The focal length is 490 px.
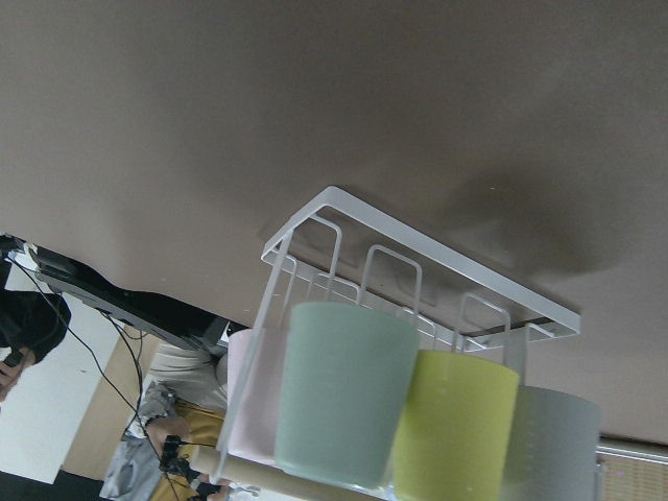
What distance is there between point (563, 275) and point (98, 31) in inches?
11.73

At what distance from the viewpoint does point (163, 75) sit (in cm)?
23.6

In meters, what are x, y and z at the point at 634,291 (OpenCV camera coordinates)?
(0.194, 0.025, 0.314)

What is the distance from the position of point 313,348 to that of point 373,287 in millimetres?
172

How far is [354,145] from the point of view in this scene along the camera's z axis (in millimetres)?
248

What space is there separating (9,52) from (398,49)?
0.664 ft

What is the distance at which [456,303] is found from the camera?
40.1cm

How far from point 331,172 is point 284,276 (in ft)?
0.60

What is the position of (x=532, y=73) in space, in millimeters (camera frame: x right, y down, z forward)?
(75, -68, 183)

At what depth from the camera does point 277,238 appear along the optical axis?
1.180 ft

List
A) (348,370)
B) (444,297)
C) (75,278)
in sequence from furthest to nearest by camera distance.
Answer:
(75,278)
(444,297)
(348,370)

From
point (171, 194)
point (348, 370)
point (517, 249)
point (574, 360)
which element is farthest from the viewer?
point (574, 360)

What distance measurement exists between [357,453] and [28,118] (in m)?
0.28

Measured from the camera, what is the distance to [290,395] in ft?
0.84

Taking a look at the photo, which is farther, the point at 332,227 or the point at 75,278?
the point at 75,278

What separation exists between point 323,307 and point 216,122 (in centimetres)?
11.4

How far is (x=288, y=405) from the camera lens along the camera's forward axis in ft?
0.84

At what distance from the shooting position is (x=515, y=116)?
0.672 feet

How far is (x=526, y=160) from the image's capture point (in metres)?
0.23

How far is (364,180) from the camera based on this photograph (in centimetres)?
27.4

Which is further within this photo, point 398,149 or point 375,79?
point 398,149

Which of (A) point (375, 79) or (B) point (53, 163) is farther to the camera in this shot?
(B) point (53, 163)

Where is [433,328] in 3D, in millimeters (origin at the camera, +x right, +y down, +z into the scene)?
(94, 71, 462)
